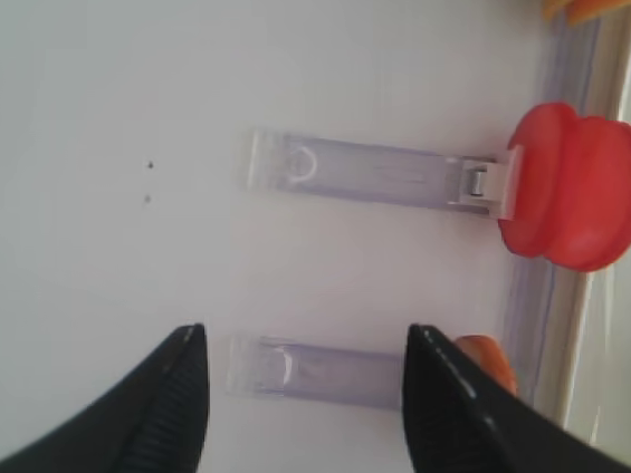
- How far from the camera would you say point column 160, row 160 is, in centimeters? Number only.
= 32.9
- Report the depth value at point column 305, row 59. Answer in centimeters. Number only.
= 32.4
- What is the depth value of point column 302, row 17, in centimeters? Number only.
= 32.1
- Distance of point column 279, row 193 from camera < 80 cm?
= yes
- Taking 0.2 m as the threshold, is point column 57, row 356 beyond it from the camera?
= yes
